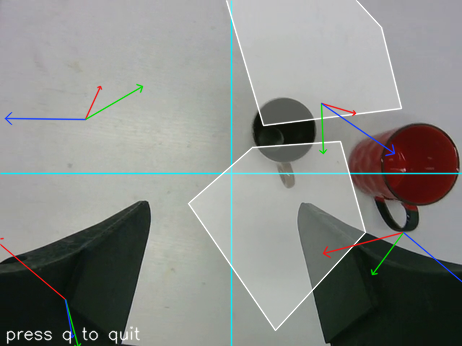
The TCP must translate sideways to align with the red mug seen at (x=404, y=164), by 22.8 centimeters right.
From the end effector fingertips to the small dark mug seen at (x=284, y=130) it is 23.0 centimeters.
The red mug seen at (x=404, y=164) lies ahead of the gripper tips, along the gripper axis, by 16.6 centimeters.
